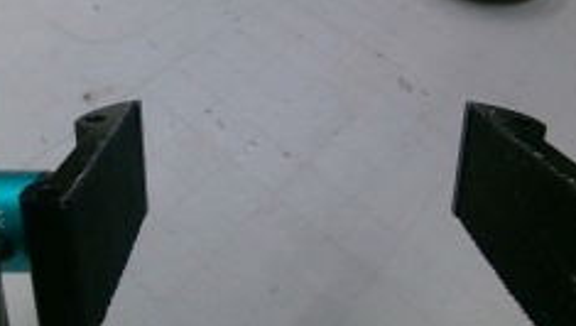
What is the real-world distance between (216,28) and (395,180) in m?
0.12

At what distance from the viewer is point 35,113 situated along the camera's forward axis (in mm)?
217

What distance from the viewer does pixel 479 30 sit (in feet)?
0.96

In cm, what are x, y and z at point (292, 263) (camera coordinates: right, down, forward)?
(0.1, 3.6, 19.9)

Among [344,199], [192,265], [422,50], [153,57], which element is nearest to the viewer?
[192,265]

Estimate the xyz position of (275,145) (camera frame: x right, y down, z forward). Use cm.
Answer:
(-0.6, -0.8, 22.8)

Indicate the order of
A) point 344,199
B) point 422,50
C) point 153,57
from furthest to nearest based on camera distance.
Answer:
point 422,50 → point 153,57 → point 344,199

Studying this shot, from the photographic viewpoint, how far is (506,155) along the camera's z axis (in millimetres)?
92

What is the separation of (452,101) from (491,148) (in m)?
0.17

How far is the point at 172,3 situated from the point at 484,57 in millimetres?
165

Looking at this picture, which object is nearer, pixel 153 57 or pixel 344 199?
pixel 344 199

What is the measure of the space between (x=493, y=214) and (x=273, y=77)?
0.17 m

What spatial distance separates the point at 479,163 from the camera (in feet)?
0.34

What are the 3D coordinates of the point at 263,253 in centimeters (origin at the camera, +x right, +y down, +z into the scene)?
(-0.9, 3.3, 19.9)

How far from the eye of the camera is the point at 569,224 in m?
0.08

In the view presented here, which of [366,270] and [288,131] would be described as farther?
[288,131]

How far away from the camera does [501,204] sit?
95mm

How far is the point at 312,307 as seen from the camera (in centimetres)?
19.1

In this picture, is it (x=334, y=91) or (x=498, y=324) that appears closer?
(x=498, y=324)

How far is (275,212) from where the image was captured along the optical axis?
21.0 cm

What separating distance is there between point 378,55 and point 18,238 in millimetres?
221

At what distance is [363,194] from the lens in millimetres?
222

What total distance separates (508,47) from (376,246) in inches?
5.84
